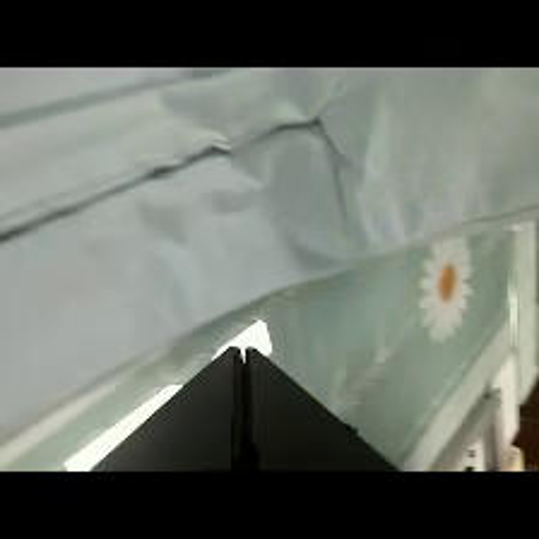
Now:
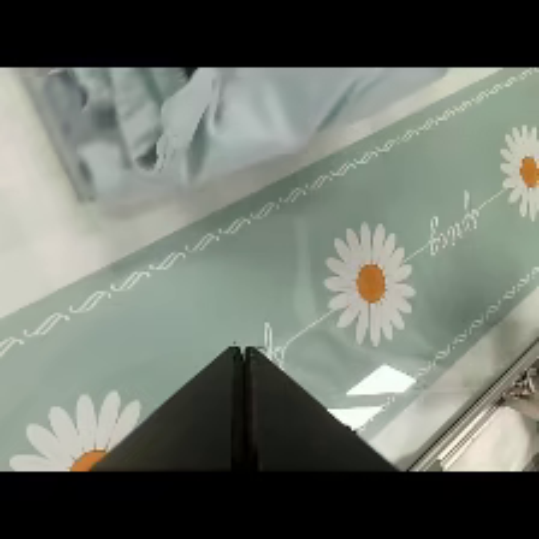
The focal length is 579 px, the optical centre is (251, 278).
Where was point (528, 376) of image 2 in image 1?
out of view
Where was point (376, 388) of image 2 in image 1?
out of view
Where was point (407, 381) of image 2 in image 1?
out of view
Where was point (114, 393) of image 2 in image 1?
out of view
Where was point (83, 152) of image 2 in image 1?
out of view
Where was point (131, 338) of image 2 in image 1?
out of view
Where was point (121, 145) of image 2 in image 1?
out of view
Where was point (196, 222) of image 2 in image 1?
out of view
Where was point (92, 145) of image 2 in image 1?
out of view
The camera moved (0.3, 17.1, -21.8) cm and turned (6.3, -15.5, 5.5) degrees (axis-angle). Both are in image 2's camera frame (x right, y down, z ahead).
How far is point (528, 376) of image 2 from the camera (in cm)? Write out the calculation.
Same point in image 1: out of view, so can't triangulate
Depth by eye ~ 66.2 cm
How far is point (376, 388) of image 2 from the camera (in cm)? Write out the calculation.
Same point in image 1: out of view, so can't triangulate
Depth by eye ~ 55.3 cm
